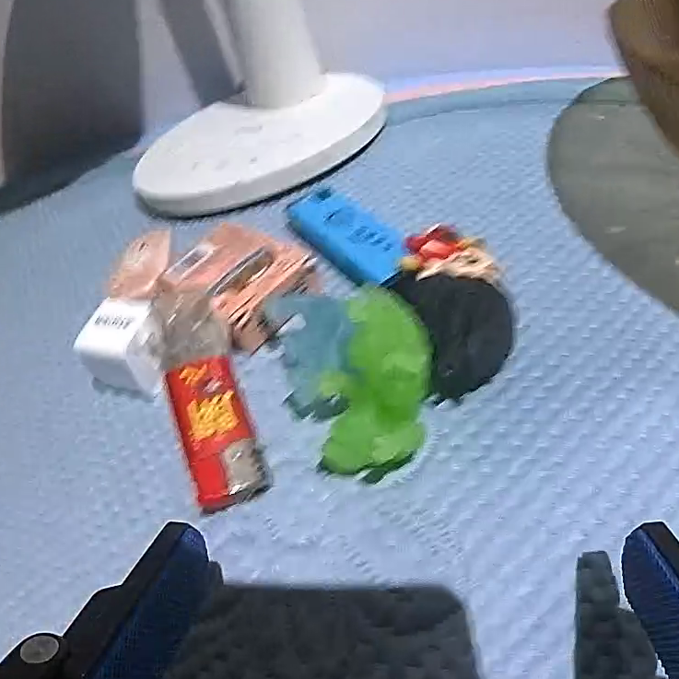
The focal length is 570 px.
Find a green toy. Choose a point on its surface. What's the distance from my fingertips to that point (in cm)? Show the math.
Where the fingertips would meet: pixel (413, 530), depth ≈ 12.9 cm
Green toy: pixel (381, 383), depth ≈ 15.3 cm
Forward = object depth − fingertip depth = 15.3 − 12.9 = 2.4 cm
Right of the fingertips ≈ -0.8 cm
Down from the fingertips ≈ -3.4 cm
Distance = √(forward² + right² + down²) = √(2.4² + (-0.8)² + (-3.4)²) = 4.2 cm
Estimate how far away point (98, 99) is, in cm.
38.5
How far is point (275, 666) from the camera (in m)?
0.128
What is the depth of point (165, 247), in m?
0.244
